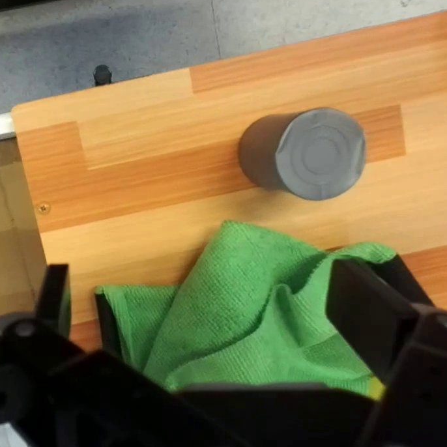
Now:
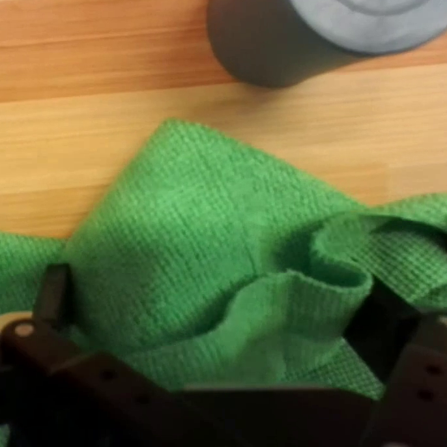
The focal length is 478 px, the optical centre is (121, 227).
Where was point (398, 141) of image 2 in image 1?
[349, 206]
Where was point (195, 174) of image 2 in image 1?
[243, 243]
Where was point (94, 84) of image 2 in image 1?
[180, 197]
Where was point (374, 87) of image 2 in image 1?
hidden
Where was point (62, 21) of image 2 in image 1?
[161, 168]
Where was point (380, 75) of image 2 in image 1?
hidden
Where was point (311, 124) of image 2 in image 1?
[300, 202]
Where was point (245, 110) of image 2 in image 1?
[263, 200]
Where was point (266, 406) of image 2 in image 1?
on the gripper
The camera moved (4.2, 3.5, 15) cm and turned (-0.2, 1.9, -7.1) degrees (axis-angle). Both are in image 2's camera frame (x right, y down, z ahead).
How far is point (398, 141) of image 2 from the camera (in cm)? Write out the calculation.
Same point in image 1: (349, 206)
Lens distortion: small
With the camera's turn undone = (349, 206) rotated by (0.2, -1.9, 7.1) degrees = (331, 232)
Disparity in y = 232 - 141 = 91 px
Pixels from centre = 232 - 227 = 5 px
Depth = (focal length * move down - pixels from centre * move ahead) / disparity = (478 * 3.5 - 5 * 15) / 91 = (1673 - 75) / 91 = 1598 / 91 = 17.6 cm
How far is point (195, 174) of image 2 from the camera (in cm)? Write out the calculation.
Same point in image 1: (243, 243)
Lens distortion: small
With the camera's turn undone = (243, 243) rotated by (0.2, -1.9, 7.1) degrees = (223, 255)
Disparity in y = 255 - 174 = 81 px
Pixels from centre = 255 - 227 = 28 px
Depth = (focal length * move down - pixels from centre * move ahead) / disparity = (478 * 3.5 - 28 * 15) / 81 = (1673 - 420) / 81 = 1253 / 81 = 15.5 cm
